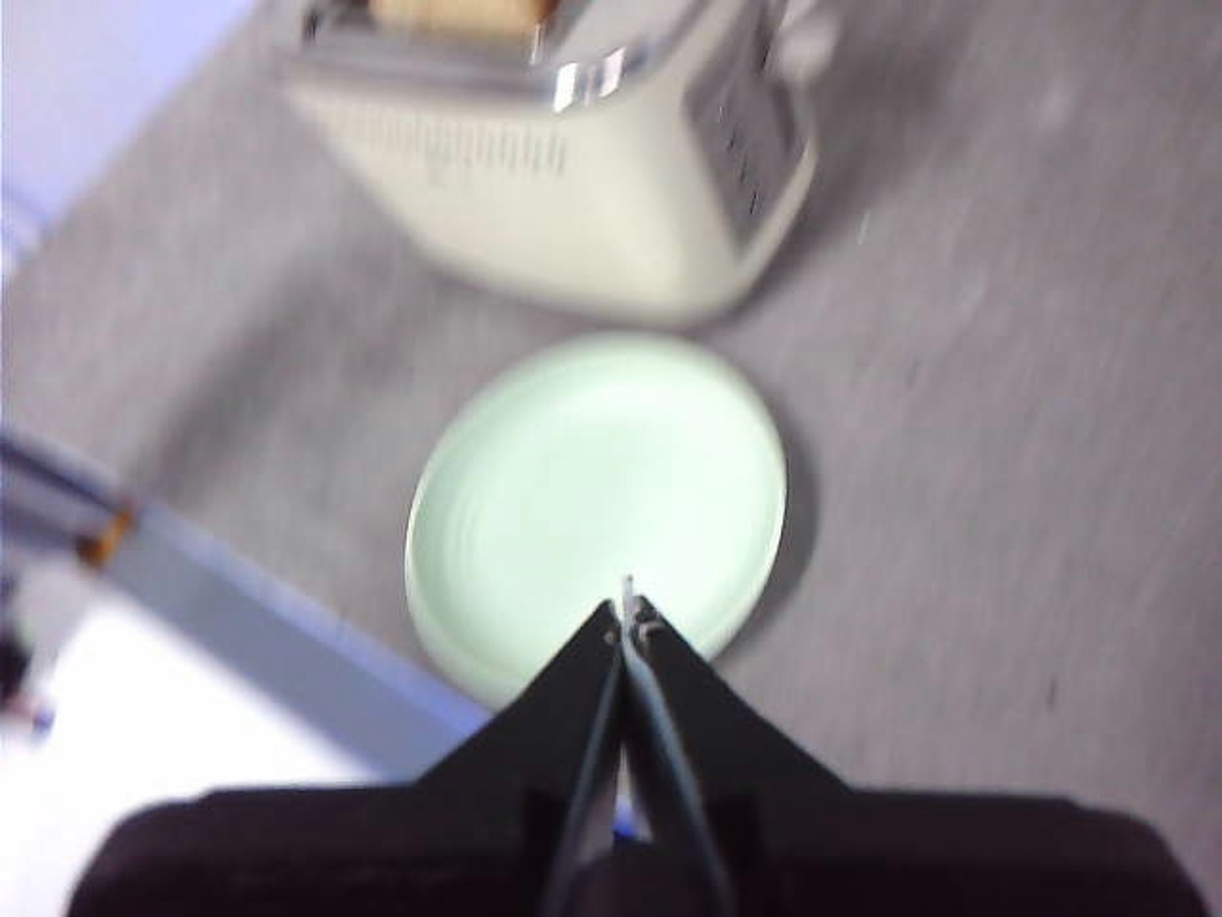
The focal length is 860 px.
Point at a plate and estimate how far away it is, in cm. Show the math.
Position in the image: (621, 457)
Edges: (406, 554), (783, 464)
Size in the image = sqrt((783 - 406)^2 + (554 - 464)^2) = 388 px
Real size ≈ 20.0 cm
Distance = focal length * real size / size in the image = 860 * 20.0 / 388 = 44.3 cm
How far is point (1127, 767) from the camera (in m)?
0.319
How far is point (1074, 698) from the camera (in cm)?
33.5
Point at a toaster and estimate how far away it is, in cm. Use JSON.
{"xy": [608, 163], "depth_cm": 36.3}
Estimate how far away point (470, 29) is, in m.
0.367
